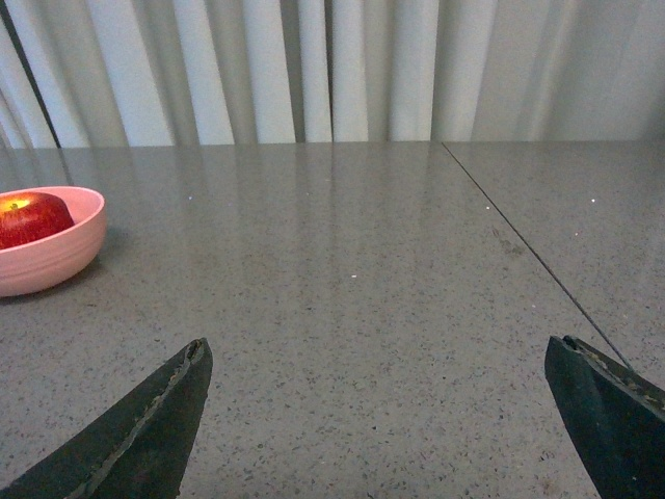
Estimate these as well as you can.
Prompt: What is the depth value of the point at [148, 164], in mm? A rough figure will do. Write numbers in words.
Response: Six hundred thirty-two millimetres

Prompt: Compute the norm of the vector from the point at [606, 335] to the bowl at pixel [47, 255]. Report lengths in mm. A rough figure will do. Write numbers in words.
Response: Four hundred fifteen millimetres

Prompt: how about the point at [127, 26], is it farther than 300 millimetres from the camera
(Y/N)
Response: Y

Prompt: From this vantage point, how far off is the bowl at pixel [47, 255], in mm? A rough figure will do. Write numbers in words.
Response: Three hundred ten millimetres

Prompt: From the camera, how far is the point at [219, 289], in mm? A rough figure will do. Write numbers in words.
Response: Three hundred forty-five millimetres

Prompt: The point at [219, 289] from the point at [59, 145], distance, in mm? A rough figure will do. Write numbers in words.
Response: Five hundred ninety-five millimetres

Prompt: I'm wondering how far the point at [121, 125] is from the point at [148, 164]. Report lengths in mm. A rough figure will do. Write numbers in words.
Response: One hundred fifty-four millimetres

